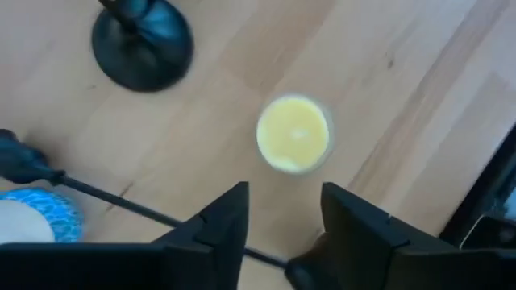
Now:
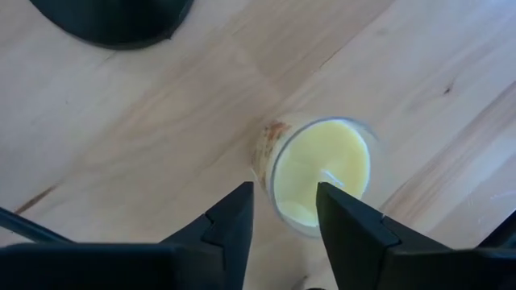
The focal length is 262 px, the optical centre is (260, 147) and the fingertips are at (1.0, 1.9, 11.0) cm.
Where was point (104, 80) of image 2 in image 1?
[151, 112]
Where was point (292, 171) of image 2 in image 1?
[271, 138]
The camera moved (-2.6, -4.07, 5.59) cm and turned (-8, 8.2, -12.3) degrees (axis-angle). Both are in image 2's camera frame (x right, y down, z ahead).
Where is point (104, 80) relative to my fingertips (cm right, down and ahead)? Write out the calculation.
Match in image 1: (151, 112)
Lens distortion: small
With the camera's turn undone = (151, 112) rotated by (8, -8.2, 12.3) degrees = (115, 40)
Shift in y = 40 − 80 = -40 px
Pixels from centre = 40 − 147 = -107 px
Depth = (focal length × move down − pixels from centre × move ahead) / shift = (262 × (-4.07) − (-107) × 5.59) / (-40) = (-1066.34 − (-598.13)) / (-40) = -468.21 / (-40) = 11.7 cm
Right of the camera = (x − centre x) × depth / focal length = (104 − 260) × 11.7 / 262 = -7.0 cm
Down from the camera = (y − centre y) × depth / focal length = (80 − 147) × 11.7 / 262 = -3.0 cm
From the fingertips = (right, down, depth) − fingertips = (-7.0, -3.0, 11.7) − (1.0, 1.9, 11.0) = (-8.0, -4.9, 0.7) cm
Would closing now pinch that exact spot? no
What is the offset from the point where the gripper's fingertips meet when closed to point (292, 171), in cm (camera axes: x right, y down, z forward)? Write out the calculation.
Match in image 1: (271, 138)
Lens distortion: small
With the camera's turn undone = (271, 138) rotated by (8, -8.2, 12.3) degrees = (239, 100)
Shift in y = 100 − 171 = -71 px
Pixels from centre = 100 − 147 = -47 px
Depth = (focal length × move down − pixels from centre × move ahead) / shift = (262 × (-4.07) − (-47) × 5.59) / (-71) = (-1066.34 − (-262.73)) / (-71) = -803.61 / (-71) = 11.3 cm
Right of the camera = (x − centre x) × depth / focal length = (292 − 260) × 11.3 / 262 = 1.4 cm
Down from the camera = (y − centre y) × depth / focal length = (171 − 147) × 11.3 / 262 = 1.0 cm
From the fingertips = (right, down, depth) − fingertips = (1.4, 1.0, 11.3) − (1.0, 1.9, 11.0) = (0.4, -0.9, 0.3) cm
Would closing now pinch that exact spot? maybe
